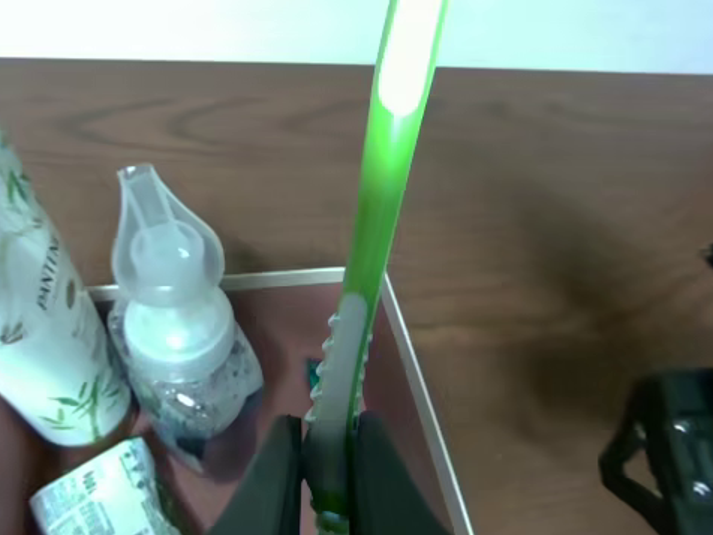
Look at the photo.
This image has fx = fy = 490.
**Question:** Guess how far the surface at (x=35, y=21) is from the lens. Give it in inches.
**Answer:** 16.5

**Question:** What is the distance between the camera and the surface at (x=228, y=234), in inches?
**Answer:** 14.5

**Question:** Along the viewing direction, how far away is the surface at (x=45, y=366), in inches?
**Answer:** 6.6

